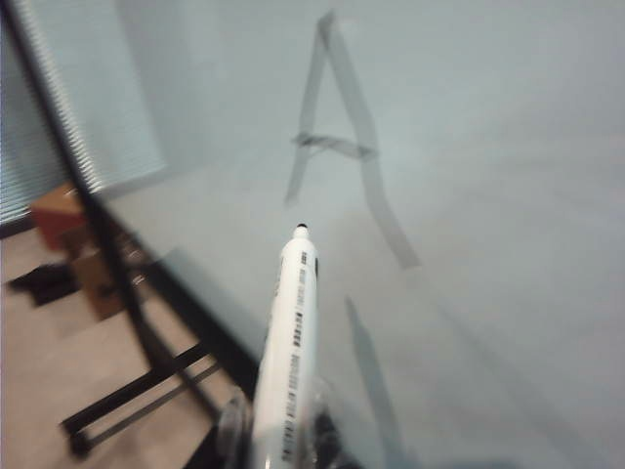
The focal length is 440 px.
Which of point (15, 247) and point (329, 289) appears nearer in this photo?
point (329, 289)

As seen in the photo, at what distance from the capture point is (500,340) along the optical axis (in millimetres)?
189

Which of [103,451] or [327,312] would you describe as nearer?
[327,312]

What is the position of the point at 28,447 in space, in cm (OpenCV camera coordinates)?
(-75.0, 55.7, 114.6)

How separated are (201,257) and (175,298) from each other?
0.465 ft

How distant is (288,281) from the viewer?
14.2 cm

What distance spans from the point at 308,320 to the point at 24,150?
2237mm

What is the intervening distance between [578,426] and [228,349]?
40.0 cm

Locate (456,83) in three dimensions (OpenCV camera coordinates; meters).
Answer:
(0.049, -0.053, 0.158)

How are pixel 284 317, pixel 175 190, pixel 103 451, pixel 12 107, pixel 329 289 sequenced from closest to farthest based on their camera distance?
pixel 284 317, pixel 329 289, pixel 175 190, pixel 103 451, pixel 12 107

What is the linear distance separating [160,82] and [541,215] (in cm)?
33.1

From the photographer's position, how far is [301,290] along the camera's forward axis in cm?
13.8

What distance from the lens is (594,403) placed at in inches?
6.45

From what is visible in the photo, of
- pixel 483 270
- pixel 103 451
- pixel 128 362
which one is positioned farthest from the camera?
pixel 128 362

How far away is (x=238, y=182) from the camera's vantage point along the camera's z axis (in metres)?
0.34

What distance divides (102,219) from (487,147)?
878 millimetres

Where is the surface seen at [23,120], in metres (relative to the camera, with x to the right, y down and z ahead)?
(-1.241, -0.474, 1.878)

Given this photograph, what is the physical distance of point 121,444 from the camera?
112.4 centimetres

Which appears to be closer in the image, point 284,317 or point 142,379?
point 284,317

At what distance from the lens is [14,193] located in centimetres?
199.2

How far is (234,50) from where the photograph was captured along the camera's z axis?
0.27 m

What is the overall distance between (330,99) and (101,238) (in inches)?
32.66

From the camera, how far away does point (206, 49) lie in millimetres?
293
